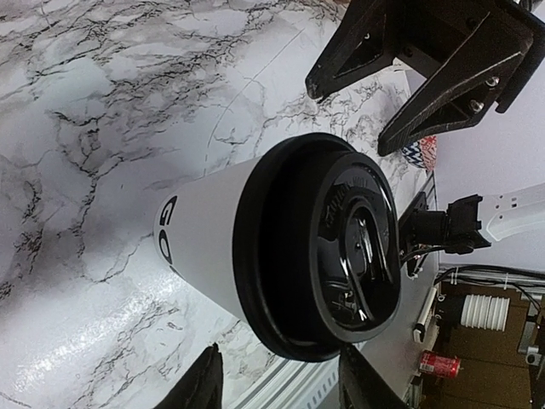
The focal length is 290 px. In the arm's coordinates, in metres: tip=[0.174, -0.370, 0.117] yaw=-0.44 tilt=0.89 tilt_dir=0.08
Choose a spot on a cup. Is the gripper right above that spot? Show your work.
Cup: pixel (255, 246)
Going straight down, the gripper lands at: (157, 292)
Error right in the picture ≈ -0.012 m (measured in the arm's xy plane; from this camera angle, the point appears right of the landing spot)
Error up in the picture ≈ 0.043 m
Picture right, in the arm's axes = (cos(yaw), sin(yaw)) = (cos(-0.44), sin(-0.44)) = (0.905, -0.426)
Picture up, in the arm's axes = (-sin(yaw), cos(yaw)) = (0.426, 0.905)
Move = error right × picture right + error up × picture up = -0.012 × (0.905, -0.426) + 0.043 × (0.426, 0.905) = (0.007, 0.044) m
Goal = tip + move = (0.174, -0.370) + (0.007, 0.044) = (0.181, -0.326) m
Distance to move = √(0.007² + 0.044²) = 0.045 m
Lined up (within 0.02 m)? 0.045 ≥ 0.02, so no
